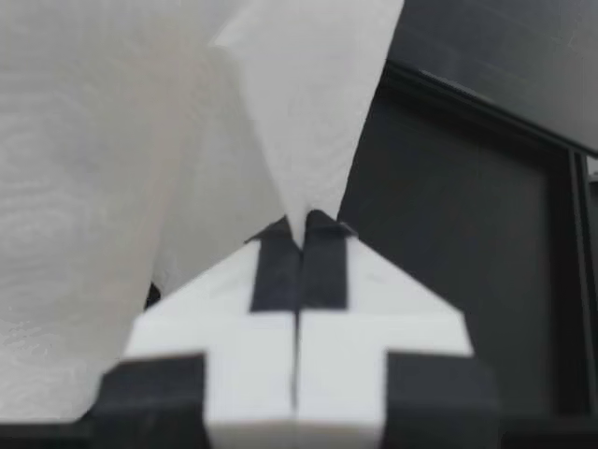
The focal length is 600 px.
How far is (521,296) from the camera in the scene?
1.535 feet

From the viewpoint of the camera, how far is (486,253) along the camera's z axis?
487 mm

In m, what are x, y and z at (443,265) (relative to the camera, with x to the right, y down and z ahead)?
(0.114, 0.025, 0.462)

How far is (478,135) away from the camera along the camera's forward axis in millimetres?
601

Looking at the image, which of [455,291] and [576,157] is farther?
[576,157]

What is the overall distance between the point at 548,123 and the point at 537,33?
0.313ft

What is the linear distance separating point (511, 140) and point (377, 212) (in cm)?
22.0

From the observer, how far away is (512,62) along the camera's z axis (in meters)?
0.60

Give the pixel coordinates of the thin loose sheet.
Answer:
(308,112)

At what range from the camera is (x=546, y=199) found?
22.24 inches

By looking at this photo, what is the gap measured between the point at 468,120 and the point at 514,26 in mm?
99

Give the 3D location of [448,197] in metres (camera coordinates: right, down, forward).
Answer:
(0.132, -0.031, 0.519)

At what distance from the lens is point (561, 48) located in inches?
23.37

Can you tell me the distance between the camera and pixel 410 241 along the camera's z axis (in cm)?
46.8

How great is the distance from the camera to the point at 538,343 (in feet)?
1.44

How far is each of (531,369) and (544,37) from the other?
0.35 meters
